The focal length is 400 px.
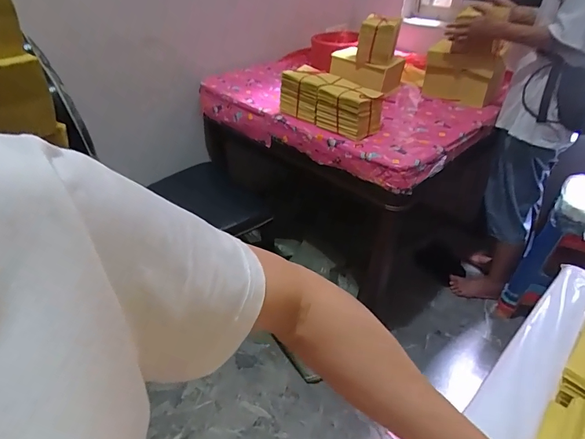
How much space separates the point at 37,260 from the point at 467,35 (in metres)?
1.493

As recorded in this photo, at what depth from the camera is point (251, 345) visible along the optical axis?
1.563m

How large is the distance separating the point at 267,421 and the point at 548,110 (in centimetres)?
135.3

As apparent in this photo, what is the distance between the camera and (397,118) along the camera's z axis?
4.501 feet

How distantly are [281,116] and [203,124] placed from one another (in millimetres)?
569

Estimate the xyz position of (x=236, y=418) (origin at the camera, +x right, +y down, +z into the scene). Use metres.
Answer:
(-0.191, 0.674, 1.360)

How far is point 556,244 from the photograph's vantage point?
1500mm

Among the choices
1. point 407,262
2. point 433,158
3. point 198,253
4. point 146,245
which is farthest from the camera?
point 407,262

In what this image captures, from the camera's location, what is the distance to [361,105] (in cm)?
115.6

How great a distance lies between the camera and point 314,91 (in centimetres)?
126.3

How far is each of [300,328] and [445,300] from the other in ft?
5.463

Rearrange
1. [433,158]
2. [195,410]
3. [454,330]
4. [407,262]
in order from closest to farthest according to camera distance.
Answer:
[433,158] < [195,410] < [454,330] < [407,262]

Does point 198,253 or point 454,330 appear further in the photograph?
point 454,330

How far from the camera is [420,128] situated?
1328 millimetres

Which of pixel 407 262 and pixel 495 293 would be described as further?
pixel 407 262

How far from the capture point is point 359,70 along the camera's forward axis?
5.110ft

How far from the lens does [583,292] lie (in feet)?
2.041

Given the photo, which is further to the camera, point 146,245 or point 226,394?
point 226,394

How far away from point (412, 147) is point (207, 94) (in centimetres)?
91.9

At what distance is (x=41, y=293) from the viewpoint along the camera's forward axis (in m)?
0.150

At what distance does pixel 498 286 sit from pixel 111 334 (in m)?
1.850

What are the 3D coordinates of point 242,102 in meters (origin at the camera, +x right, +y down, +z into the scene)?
(-0.186, -0.438, 1.507)

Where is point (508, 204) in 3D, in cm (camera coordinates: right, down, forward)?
(82.4, -5.6, 153.3)
